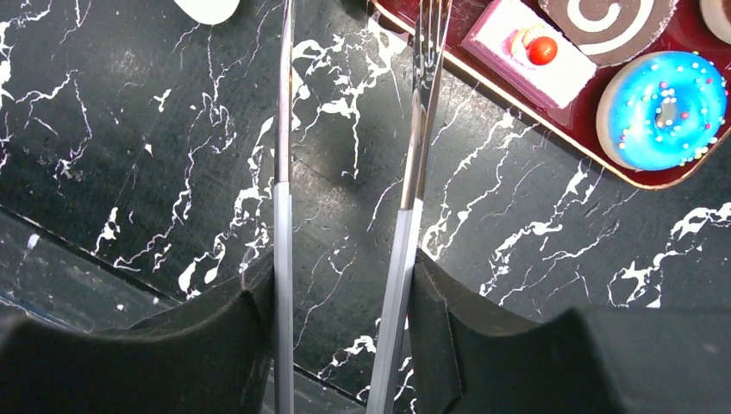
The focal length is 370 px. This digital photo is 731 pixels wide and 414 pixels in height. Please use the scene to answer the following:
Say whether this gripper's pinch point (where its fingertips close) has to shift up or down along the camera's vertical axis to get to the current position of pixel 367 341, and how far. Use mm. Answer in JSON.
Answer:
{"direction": "down", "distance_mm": 85}

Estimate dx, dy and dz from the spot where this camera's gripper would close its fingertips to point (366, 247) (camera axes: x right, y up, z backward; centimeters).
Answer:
(0.8, -0.9, -12.1)

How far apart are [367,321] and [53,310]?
248 mm

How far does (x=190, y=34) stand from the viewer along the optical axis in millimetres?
229

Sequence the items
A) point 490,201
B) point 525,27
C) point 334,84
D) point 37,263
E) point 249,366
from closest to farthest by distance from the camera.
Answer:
point 249,366 → point 525,27 → point 334,84 → point 490,201 → point 37,263

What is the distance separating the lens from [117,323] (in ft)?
0.970

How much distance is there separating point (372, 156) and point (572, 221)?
0.487 ft

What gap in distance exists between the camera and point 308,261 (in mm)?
275

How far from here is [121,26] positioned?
22.8cm

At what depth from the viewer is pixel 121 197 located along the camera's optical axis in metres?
0.262

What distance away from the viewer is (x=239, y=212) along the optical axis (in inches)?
10.39

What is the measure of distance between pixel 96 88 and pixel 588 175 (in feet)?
1.085

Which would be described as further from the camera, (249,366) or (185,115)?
(185,115)

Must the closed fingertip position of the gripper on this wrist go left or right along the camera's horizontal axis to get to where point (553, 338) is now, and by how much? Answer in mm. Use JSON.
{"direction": "right", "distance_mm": 27}

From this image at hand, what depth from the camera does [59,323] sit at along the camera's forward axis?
11.44 inches

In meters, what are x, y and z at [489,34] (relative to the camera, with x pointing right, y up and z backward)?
(0.064, 0.093, -0.195)

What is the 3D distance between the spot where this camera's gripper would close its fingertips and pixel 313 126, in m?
0.124

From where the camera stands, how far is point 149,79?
0.779 ft

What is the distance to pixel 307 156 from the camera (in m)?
0.251

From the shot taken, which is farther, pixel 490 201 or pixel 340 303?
pixel 340 303

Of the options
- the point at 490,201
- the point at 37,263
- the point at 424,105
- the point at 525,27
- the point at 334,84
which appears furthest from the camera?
the point at 37,263

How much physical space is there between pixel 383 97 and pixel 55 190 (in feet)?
0.782

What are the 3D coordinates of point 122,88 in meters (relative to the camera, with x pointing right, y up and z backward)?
(-0.157, 0.079, -0.239)

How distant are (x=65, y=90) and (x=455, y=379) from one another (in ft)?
0.969

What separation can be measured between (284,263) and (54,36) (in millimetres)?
235

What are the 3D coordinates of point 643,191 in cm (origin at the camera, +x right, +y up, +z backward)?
(19.1, 1.3, -25.5)

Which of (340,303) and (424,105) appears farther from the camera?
(340,303)
